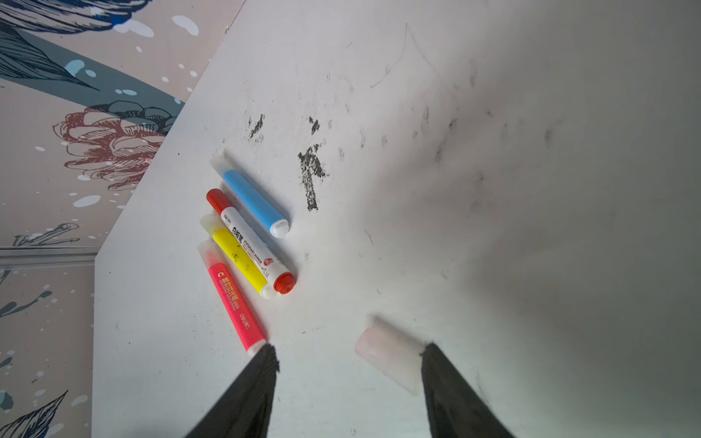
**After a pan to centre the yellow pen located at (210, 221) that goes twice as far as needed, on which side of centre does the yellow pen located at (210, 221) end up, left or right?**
Right

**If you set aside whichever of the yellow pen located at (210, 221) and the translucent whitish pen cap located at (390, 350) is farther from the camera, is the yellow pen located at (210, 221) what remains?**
No

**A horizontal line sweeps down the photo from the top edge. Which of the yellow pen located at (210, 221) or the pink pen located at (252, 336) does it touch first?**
The yellow pen

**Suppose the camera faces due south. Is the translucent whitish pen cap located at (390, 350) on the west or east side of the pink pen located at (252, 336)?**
West

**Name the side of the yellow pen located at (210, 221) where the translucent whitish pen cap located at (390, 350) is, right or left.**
Right

